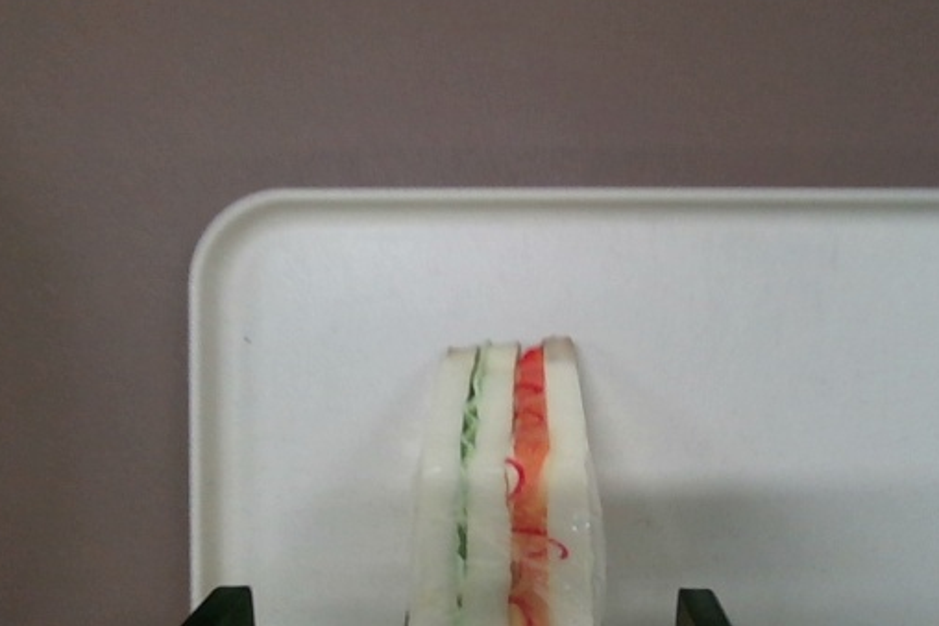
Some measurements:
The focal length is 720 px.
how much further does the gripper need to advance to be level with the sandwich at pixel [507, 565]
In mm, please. about 23 mm
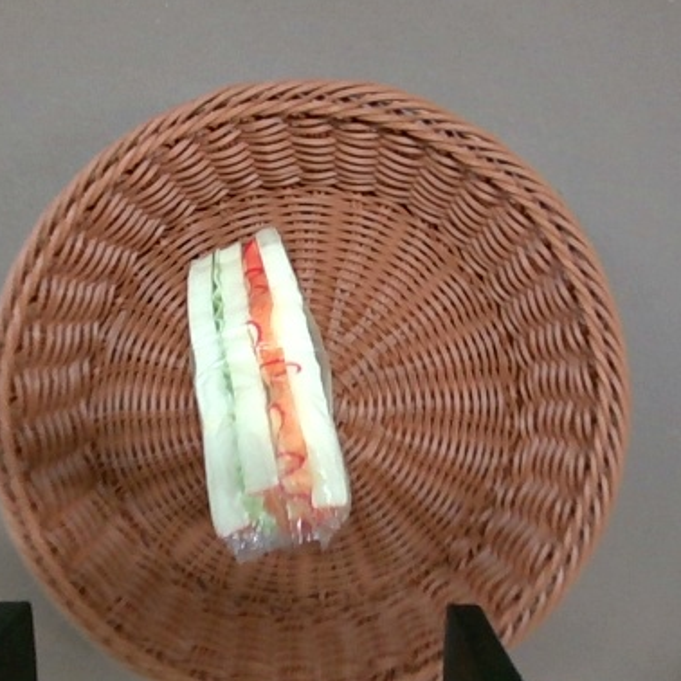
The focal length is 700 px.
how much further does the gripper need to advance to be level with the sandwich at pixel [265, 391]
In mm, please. about 118 mm
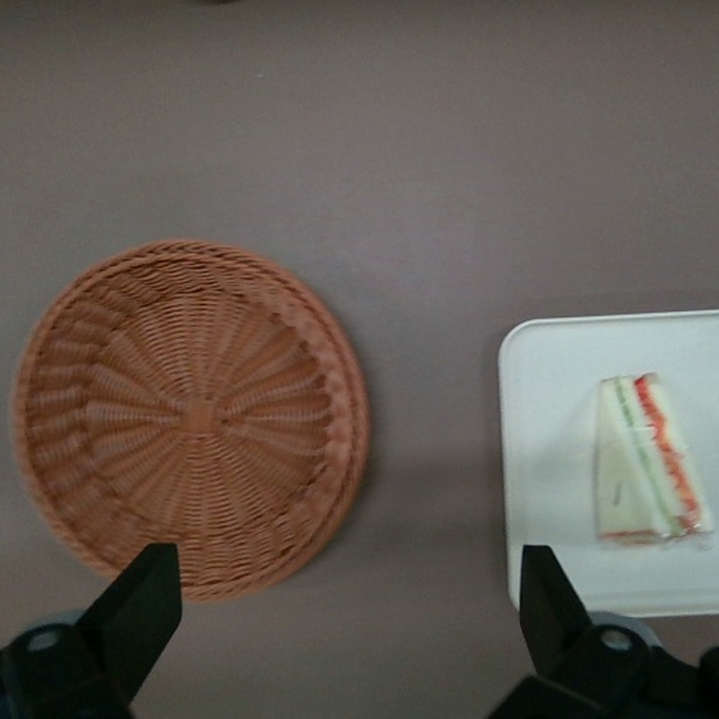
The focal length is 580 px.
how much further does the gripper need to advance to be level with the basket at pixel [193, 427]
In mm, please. about 344 mm
